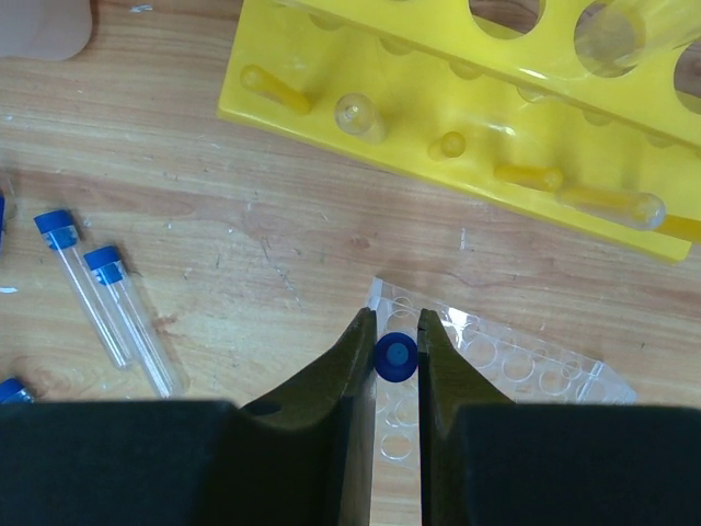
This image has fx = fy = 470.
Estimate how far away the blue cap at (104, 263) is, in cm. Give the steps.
Actual span ≈ 1.7 cm
Opposite edges: (99, 249), (111, 283)
Apparent span = √((111 - 99)² + (283 - 249)²) = 36 px
Depth = focal length · actual span / apparent span = 470 · 1.7 / 36 = 22.2 cm
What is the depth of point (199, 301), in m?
0.237
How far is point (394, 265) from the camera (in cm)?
23.7
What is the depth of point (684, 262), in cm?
24.2
